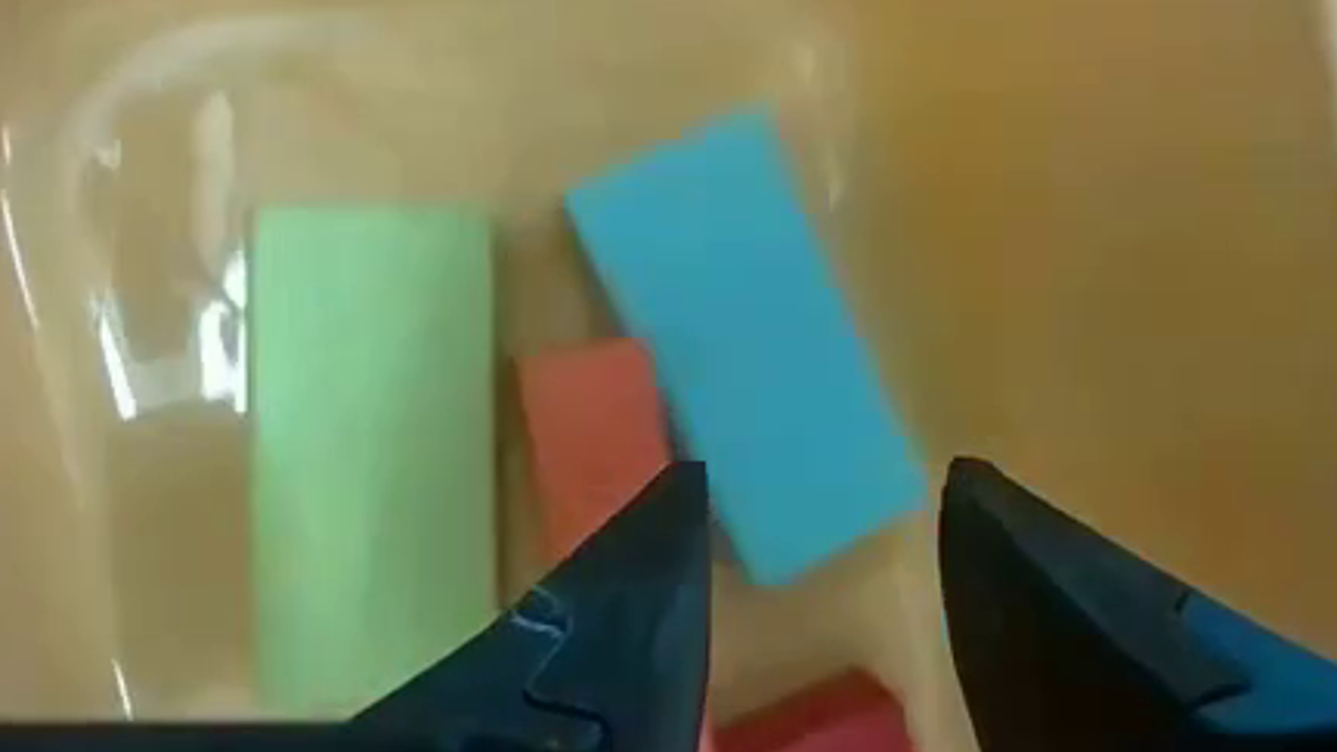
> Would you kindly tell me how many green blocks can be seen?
There is one green block.
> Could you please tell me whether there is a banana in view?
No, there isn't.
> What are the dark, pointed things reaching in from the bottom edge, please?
Gripper fingers
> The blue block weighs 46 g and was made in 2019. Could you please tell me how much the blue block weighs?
46 g
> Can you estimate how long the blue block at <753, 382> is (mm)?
54 mm
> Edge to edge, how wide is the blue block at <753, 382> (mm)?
25 mm
